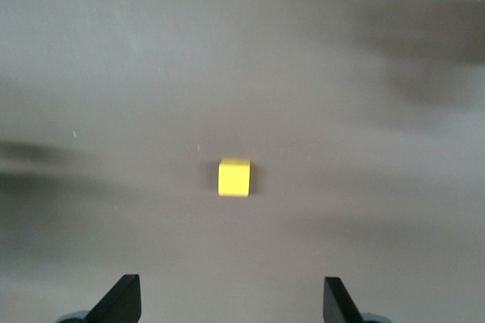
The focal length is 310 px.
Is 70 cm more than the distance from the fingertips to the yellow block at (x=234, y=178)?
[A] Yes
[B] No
[A] Yes
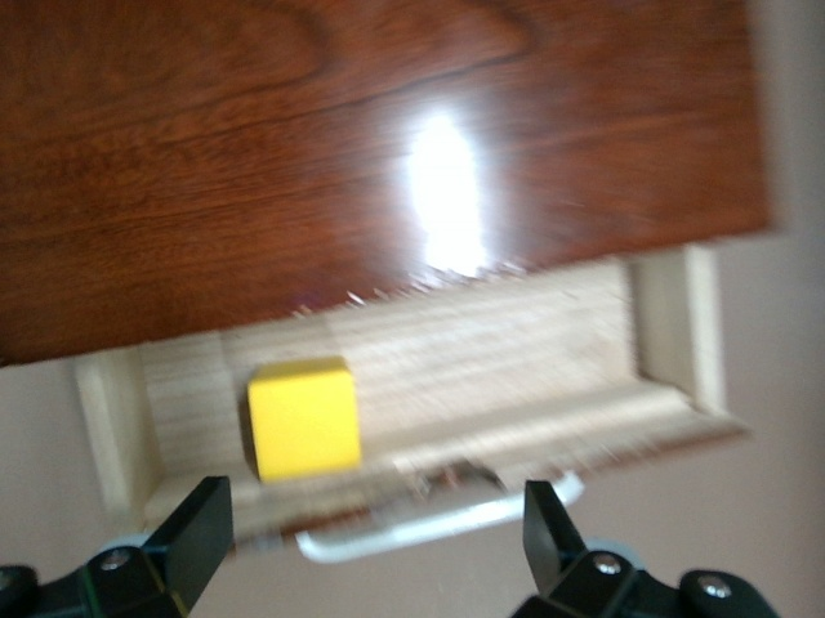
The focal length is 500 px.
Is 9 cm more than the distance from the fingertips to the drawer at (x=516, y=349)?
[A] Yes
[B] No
[B] No
